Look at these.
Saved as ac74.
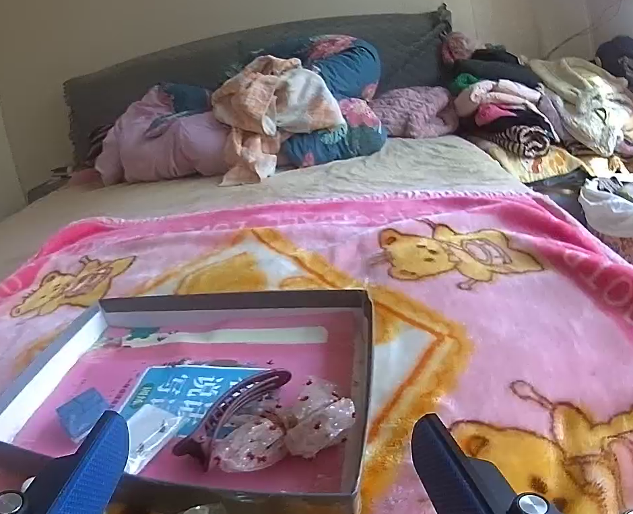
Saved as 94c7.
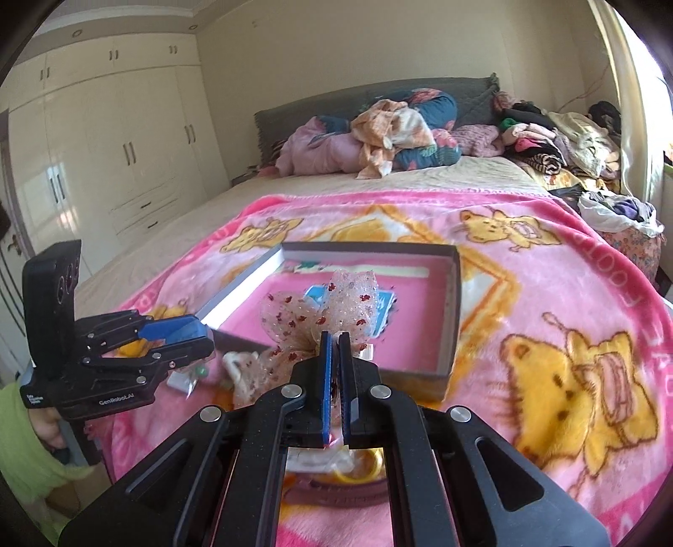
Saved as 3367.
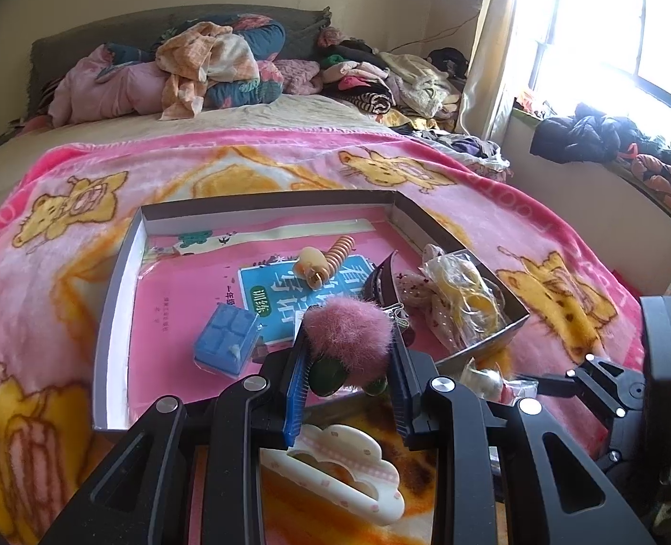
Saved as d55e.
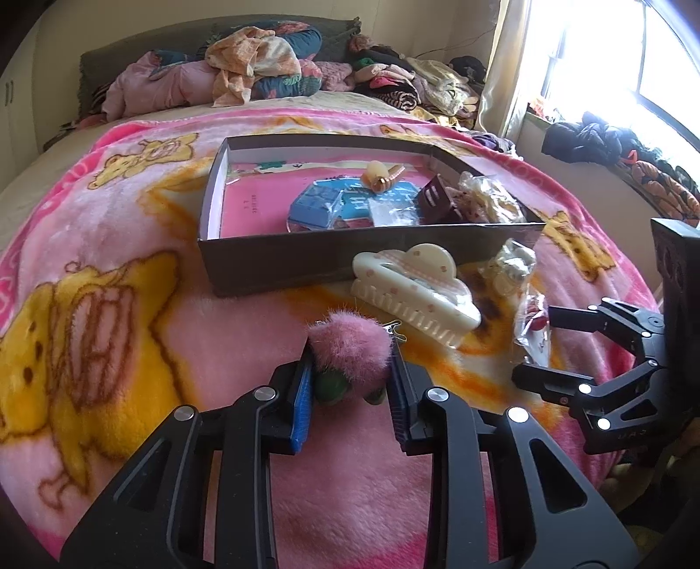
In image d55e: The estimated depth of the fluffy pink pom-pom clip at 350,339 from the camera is 0.10 m.
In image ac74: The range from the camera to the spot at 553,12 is 1.80 m.
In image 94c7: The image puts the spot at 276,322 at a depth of 0.16 m.
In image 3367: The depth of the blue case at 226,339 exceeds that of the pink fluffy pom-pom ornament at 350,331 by 0.07 m.
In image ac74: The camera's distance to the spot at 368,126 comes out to 1.22 m.
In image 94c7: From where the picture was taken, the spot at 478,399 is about 0.17 m away.
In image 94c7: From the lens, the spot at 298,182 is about 1.32 m away.
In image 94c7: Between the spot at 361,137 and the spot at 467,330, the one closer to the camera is the spot at 467,330.
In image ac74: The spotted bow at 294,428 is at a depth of 0.22 m.
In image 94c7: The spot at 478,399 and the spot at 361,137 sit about 1.24 m from each other.
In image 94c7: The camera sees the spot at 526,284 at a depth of 0.28 m.
